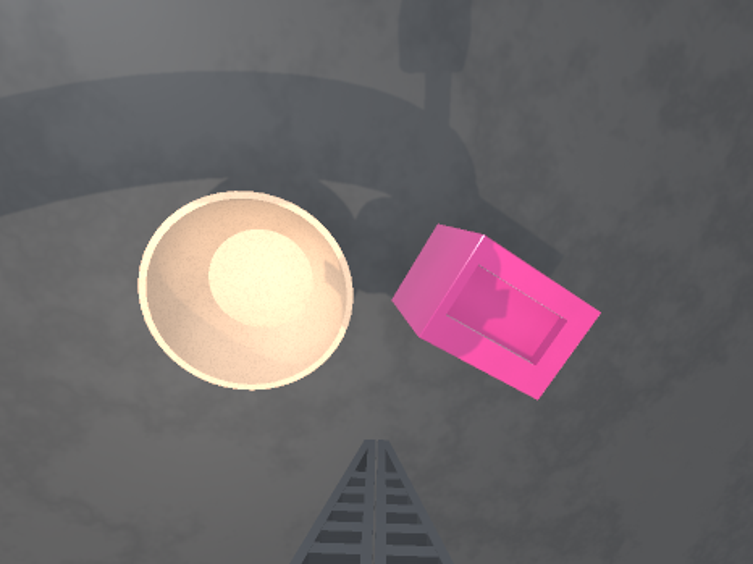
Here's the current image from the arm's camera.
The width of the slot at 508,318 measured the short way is 3.1 cm.
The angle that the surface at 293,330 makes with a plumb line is 35 deg.
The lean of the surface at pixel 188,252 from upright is 28 deg.
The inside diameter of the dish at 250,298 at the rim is 10.5 cm.
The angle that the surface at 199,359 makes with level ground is 78 deg.
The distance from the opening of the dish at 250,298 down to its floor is 4.5 cm.
